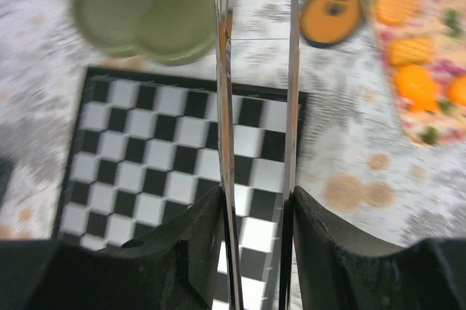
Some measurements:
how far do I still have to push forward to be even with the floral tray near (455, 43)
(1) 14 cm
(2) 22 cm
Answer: 2
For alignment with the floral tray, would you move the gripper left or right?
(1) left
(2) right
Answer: 2
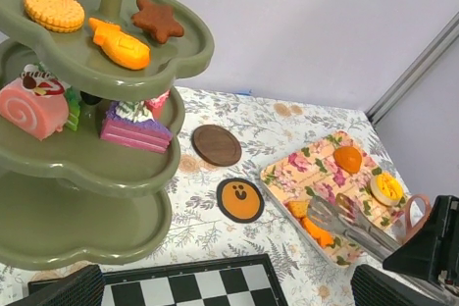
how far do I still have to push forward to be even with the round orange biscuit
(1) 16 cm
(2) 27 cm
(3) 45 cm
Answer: 2
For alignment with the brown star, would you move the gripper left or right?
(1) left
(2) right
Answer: 1
